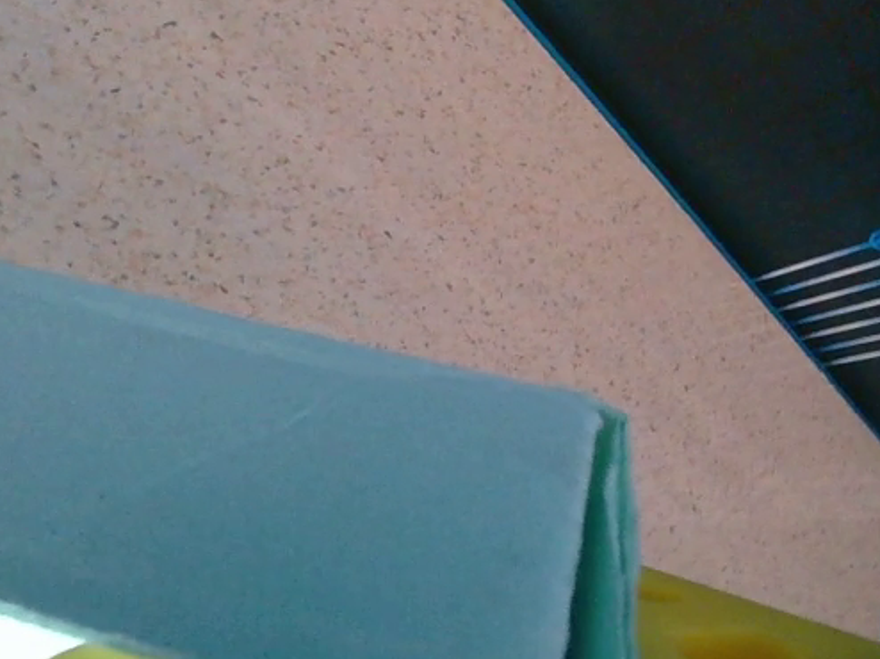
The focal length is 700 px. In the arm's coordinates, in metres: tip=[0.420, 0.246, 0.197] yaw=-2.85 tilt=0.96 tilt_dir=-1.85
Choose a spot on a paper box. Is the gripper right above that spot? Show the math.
Paper box: at (241, 508)
Going straight down, the gripper lands at: (134, 571)
Gap right in the picture ≈ -0.034 m (measured in the arm's xy plane; from this camera angle, the point appears right of the landing spot)
Gap up in the picture ≈ 0.010 m
Picture right, in the arm's axes = (cos(yaw), sin(yaw)) = (cos(-2.85), sin(-2.85)) = (-0.958, -0.287)
Picture up, in the arm's axes = (-sin(yaw), cos(yaw)) = (0.287, -0.958)
Move = gap right × picture right + gap up × picture up = -0.034 × (-0.958, -0.287) + 0.010 × (0.287, -0.958) = (0.035, 0.000) m
New position = tip + move = (0.420, 0.246) + (0.035, 0.000) = (0.455, 0.246) m
Length of the move = √(0.035² + 0.000²) = 0.035 m
Lined up (within 0.02 m)? 0.035 ≥ 0.02, so no
